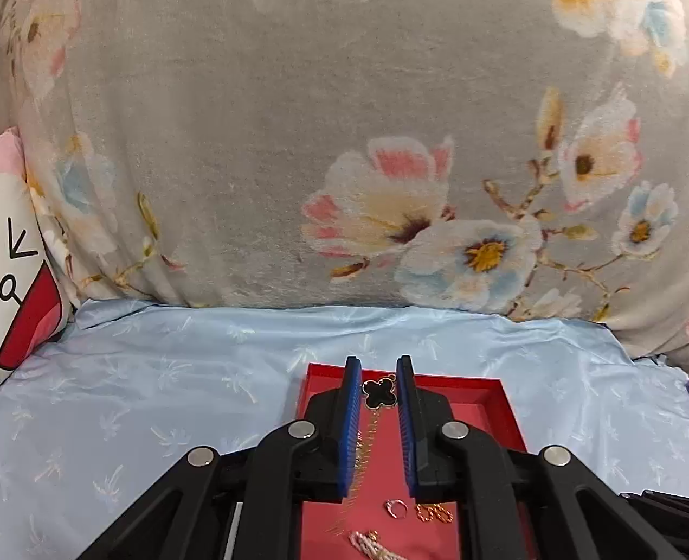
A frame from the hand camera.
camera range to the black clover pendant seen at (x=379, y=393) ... 114 mm
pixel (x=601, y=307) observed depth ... 522 mm
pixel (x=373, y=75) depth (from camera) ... 302 mm
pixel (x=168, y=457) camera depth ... 283 mm
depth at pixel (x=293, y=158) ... 363 mm
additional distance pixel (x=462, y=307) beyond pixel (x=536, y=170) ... 168 mm
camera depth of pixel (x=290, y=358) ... 425 mm
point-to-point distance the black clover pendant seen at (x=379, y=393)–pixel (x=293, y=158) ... 316 mm
